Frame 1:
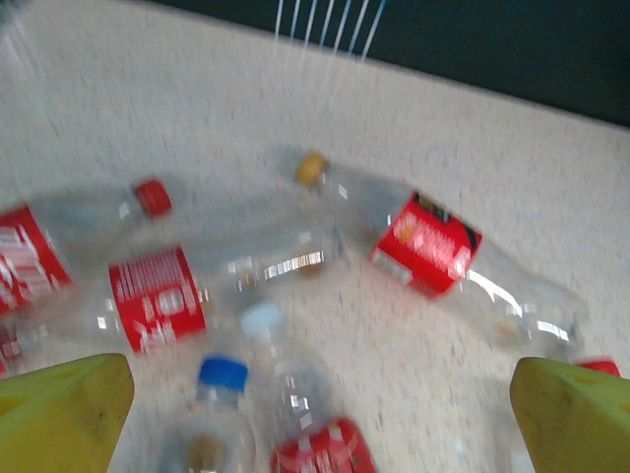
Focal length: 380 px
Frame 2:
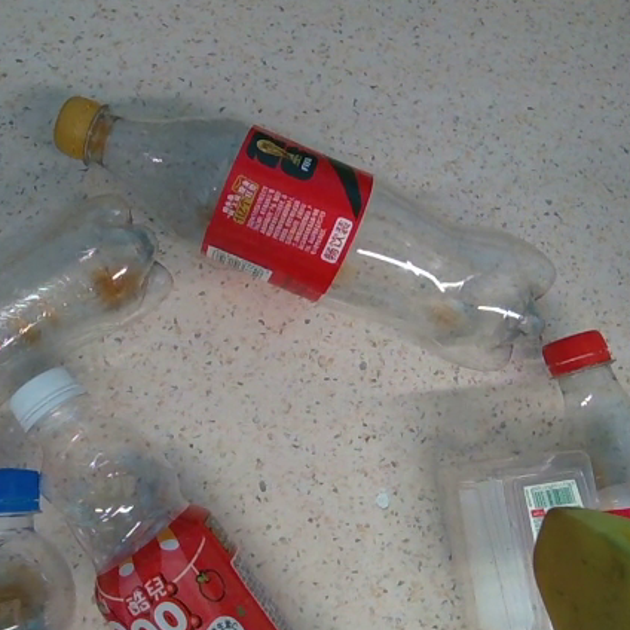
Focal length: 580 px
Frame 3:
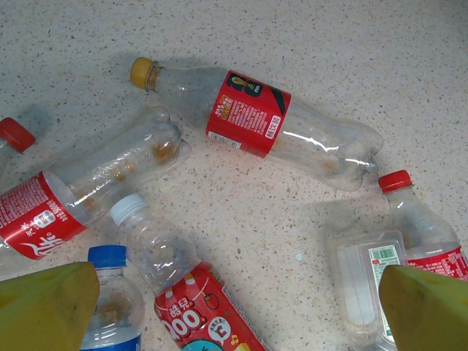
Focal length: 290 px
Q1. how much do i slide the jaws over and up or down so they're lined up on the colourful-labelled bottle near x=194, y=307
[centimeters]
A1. 3.3 left and 11.3 down

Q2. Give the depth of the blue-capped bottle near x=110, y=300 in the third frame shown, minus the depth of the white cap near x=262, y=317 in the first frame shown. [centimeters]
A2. -3.5

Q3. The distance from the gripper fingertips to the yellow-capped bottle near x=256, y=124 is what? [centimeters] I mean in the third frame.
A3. 18.4

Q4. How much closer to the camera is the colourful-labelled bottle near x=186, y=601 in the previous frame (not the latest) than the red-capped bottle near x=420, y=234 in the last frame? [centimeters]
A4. 4.9

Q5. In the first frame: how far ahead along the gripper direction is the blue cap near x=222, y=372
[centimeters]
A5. 10.1

